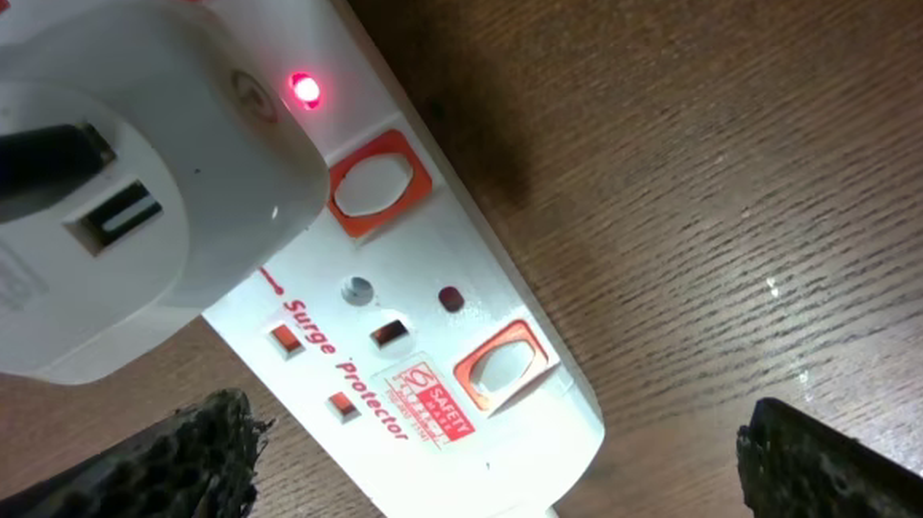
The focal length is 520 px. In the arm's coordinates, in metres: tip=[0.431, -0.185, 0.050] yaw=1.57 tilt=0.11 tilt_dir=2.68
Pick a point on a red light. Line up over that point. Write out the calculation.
Red light: pixel (305, 85)
Spot straight below the gripper: (497, 331)
Error right in the picture ≈ -0.039 m
Error up in the picture ≈ 0.057 m
Picture right, in the arm's axes = (cos(yaw), sin(yaw)) = (cos(1.57), sin(1.57)) = (0.001, 1.000)
Picture up, in the arm's axes = (-sin(yaw), cos(yaw)) = (-1.000, 0.001)
Move = error right × picture right + error up × picture up = -0.039 × (0.001, 1.000) + 0.057 × (-1.000, 0.001) = (-0.057, -0.039) m
Target = tip + move = (0.431, -0.185) + (-0.057, -0.039) = (0.374, -0.224) m
Distance to move = √((-0.057)² + (-0.039)²) = 0.069 m
Lined up to begin with (within 0.02 m)? 0.069 ≥ 0.02, so no
